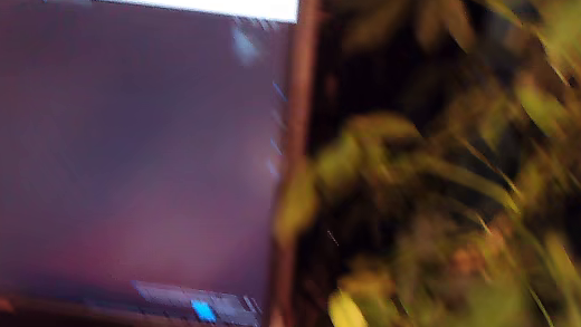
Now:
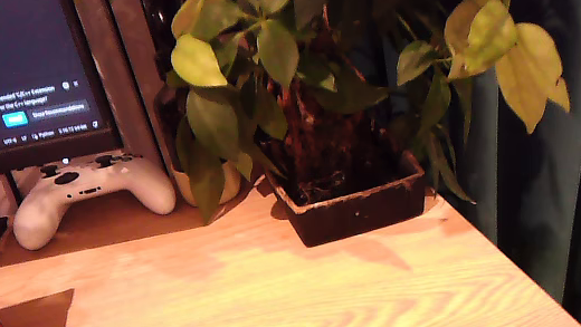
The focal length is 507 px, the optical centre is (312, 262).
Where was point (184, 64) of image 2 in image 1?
[341, 320]
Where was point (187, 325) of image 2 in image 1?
out of view
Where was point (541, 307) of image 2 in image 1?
out of view
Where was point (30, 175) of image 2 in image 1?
hidden
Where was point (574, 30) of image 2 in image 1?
out of view
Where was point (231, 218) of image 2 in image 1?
out of view
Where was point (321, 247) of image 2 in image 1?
out of view
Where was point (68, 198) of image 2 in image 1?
hidden
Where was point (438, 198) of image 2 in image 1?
out of view
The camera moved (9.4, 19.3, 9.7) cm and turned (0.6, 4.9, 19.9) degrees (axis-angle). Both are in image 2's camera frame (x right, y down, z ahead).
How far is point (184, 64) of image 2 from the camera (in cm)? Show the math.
In image 1: (341, 320)
Lens distortion: small
Corrected for the turn = (341, 320) rotated by (-0.6, -4.9, -19.9) degrees = (317, 319)
Shift in y = 319 - 64 = 255 px
Pixels from centre = 319 - 262 = 57 px
Depth = (focal length * move down - pixels from centre * move ahead) / shift = (507 * 19.3 - 57 * 9.7) / 255 = (9785.1 - 552.9) / 255 = 9232.2 / 255 = 36.2 cm
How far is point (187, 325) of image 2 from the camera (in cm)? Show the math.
In image 1: out of view, so can't triangulate
Depth ≈ 38.5 cm
